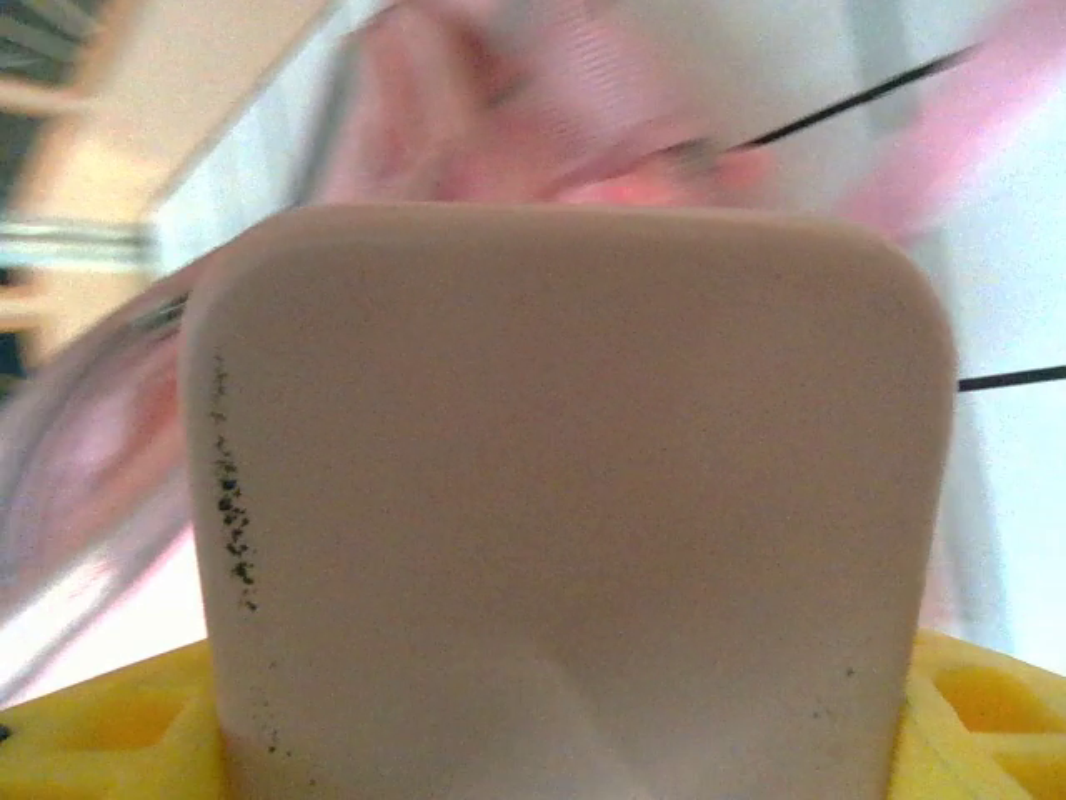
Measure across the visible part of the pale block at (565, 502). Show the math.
Physical size: about 6.8 cm
Edges: (194, 502), (936, 502)
Size in the image = 936 - 194 = 742 px
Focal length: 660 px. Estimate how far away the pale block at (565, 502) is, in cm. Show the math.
Distance = focal length * physical size / size in the image = 660 * 6.8 / 742 = 6.0 cm
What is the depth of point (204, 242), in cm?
60.0
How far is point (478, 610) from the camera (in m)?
0.061
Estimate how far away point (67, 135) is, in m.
0.521
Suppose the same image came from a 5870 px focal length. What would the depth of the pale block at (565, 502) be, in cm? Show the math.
Distance = focal length * physical size / size in the image = 5870 * 6.8 / 742 = 53.8 cm
